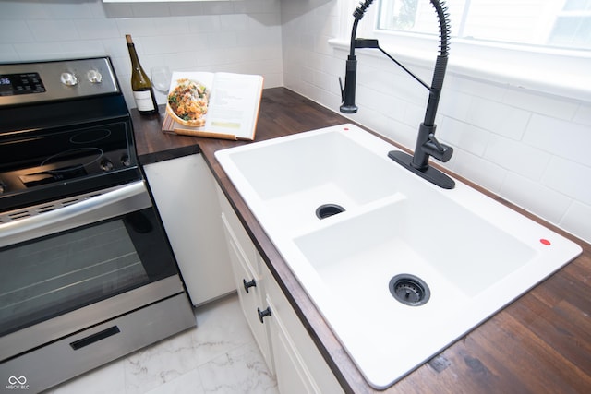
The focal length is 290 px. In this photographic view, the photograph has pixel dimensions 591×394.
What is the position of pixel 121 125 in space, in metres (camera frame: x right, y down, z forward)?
(-0.74, -0.30, 1.24)

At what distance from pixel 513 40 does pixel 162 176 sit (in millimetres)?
1164

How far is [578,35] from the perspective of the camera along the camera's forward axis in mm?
645

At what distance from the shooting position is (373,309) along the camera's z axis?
0.70m

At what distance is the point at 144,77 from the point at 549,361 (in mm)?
1593

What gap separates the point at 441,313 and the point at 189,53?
159 cm

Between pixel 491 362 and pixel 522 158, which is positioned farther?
pixel 522 158

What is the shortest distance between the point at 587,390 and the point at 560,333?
9cm

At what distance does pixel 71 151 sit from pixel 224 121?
0.56 m

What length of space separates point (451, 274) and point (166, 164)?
991 mm

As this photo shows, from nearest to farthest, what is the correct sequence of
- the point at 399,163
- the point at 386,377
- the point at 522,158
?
the point at 386,377 < the point at 522,158 < the point at 399,163

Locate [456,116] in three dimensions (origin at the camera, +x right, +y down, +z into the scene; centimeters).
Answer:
(46, -23, 84)

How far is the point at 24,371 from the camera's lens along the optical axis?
112 centimetres

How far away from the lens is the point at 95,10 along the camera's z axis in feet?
4.11

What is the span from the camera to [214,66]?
159 centimetres

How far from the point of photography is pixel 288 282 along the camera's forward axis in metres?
0.55

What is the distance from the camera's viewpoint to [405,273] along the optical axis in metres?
0.79

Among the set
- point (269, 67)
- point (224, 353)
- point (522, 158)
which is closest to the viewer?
point (522, 158)

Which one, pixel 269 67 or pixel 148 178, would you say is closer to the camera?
pixel 148 178

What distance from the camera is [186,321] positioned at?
1417 mm

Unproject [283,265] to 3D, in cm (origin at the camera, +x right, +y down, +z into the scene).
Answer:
(-2, 14, 59)

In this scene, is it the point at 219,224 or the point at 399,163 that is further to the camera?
the point at 219,224

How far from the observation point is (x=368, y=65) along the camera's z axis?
3.61ft
